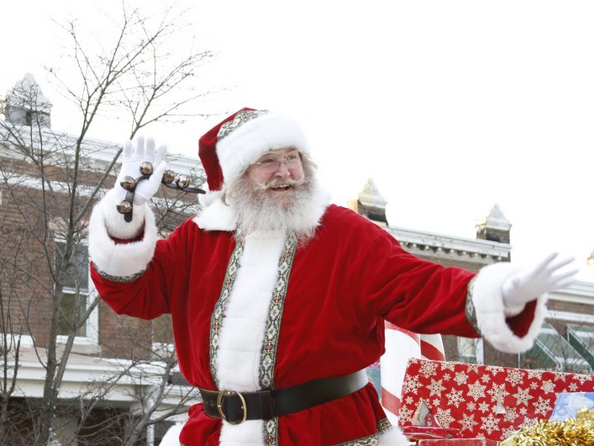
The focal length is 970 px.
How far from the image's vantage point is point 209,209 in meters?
4.06

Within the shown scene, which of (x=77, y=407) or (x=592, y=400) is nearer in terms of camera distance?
(x=592, y=400)

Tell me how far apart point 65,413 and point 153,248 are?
8.48 meters

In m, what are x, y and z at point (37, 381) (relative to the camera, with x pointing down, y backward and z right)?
(2.16, -13.16, -3.54)

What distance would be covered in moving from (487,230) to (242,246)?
18.9 meters

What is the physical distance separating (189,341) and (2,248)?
784 centimetres

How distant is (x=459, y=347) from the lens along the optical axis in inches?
766

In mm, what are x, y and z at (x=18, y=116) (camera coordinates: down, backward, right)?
(-1131, -10311, -2968)

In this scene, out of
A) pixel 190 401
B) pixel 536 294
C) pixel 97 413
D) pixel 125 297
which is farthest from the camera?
pixel 97 413

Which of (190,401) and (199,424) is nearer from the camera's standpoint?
(199,424)

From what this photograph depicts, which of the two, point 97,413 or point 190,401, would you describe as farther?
point 97,413

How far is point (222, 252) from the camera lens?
3.85m

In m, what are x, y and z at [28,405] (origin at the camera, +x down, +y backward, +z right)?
(1.88, -9.97, -2.77)

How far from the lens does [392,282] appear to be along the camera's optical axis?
3.50 metres

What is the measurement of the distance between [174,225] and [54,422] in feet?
10.7

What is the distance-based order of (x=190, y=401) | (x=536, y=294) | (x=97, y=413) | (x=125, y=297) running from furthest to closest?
(x=97, y=413), (x=190, y=401), (x=125, y=297), (x=536, y=294)

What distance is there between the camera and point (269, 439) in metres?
3.43

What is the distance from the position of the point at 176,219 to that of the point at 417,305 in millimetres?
6818

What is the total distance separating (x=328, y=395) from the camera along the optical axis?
11.6 feet

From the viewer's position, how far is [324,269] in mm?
3680

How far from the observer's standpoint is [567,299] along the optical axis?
2291cm

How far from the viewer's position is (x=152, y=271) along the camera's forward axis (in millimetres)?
3786

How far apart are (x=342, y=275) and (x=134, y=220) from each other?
0.82 meters
